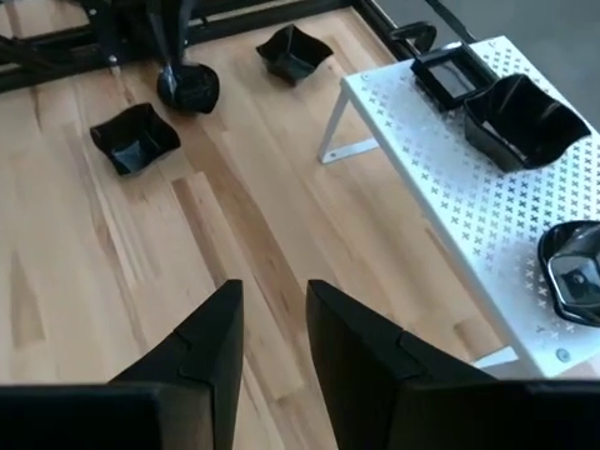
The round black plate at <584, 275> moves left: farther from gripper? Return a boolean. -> false
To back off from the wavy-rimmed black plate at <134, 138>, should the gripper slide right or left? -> right
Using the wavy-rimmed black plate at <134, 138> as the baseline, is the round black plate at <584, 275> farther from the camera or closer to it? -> closer
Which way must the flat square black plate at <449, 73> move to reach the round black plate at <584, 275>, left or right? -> right
